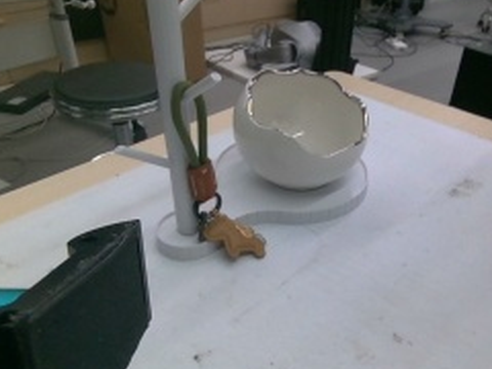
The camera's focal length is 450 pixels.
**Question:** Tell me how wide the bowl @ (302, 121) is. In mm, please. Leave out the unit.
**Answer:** 132

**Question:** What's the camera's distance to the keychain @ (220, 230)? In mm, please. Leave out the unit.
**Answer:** 388

